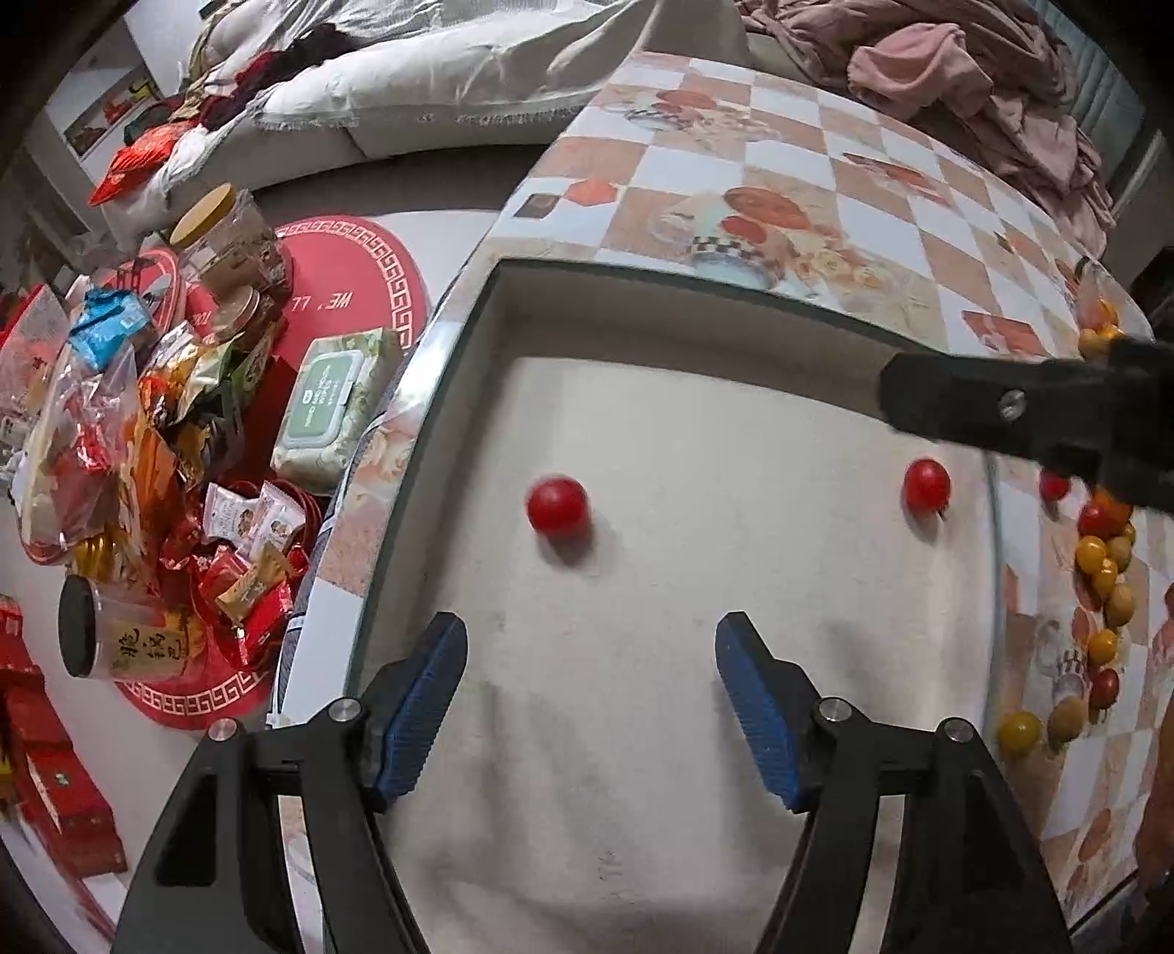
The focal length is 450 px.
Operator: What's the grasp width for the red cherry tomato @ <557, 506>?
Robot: ~2.0 centimetres
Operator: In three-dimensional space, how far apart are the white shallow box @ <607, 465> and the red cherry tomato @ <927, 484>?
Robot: ~12.5 centimetres
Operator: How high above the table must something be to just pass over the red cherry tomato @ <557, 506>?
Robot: ~2.2 centimetres
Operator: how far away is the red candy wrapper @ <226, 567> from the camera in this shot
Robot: ~30.6 centimetres
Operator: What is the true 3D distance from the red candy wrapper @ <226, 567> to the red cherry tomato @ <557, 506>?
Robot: ~36.2 centimetres
